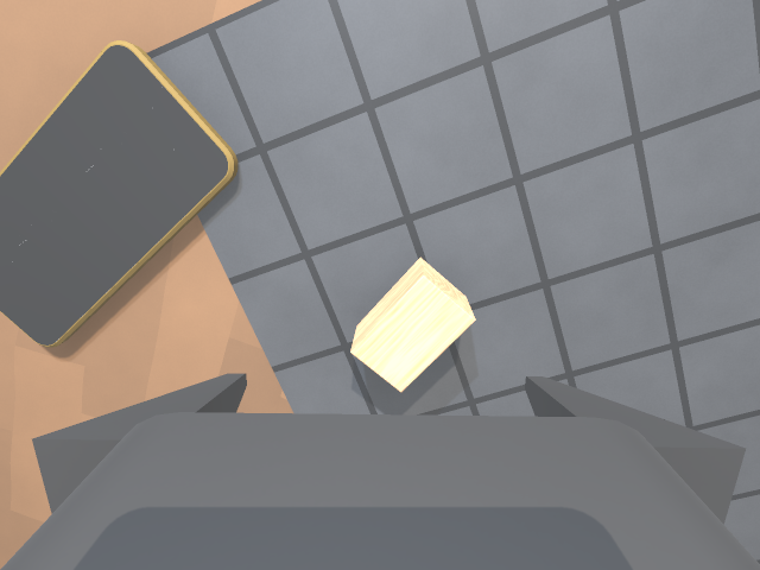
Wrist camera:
<question>Is the gripper more to the left than the phone is? Yes or no?</question>
<answer>no</answer>
<question>What left/right and up/down correction puts the block dead ahead of the jaws?</question>
<answer>right by 0.011 m, up by 0.004 m</answer>
<question>Could you say whether the surface at (x=615, y=196) or the surface at (x=290, y=261) is closer to the end effector tips?</question>
<answer>the surface at (x=290, y=261)</answer>
<question>How much reach is still needed along the approach axis to get level with the phone?</question>
<answer>0.065 m</answer>
<question>What is the separation between the fingertips and the surface at (x=717, y=327)?</question>
<answer>0.173 m</answer>
